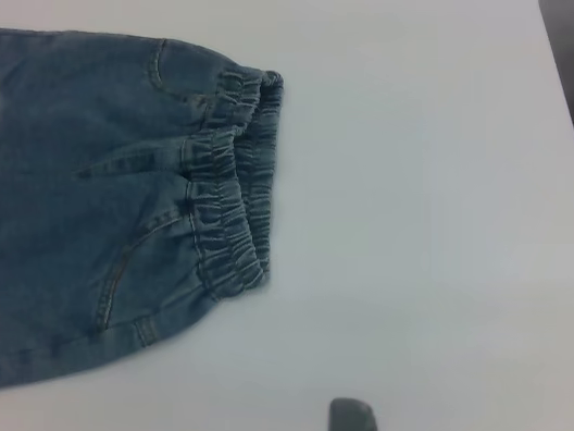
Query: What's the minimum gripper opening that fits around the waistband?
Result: 6.6 cm.
